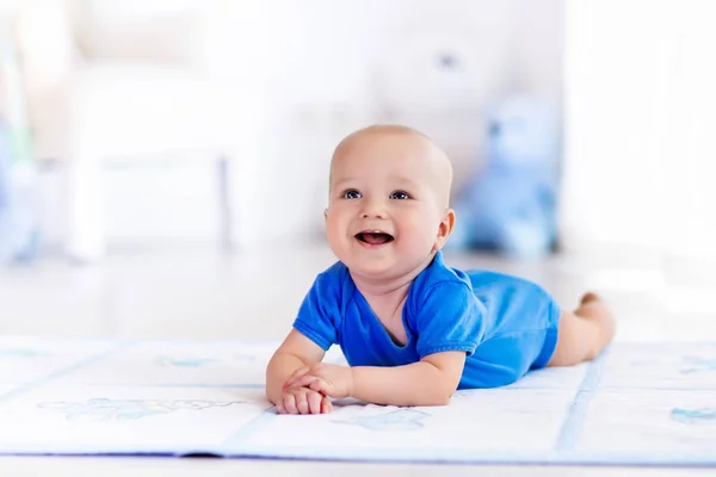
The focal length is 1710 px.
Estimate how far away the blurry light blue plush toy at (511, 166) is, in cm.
402.4
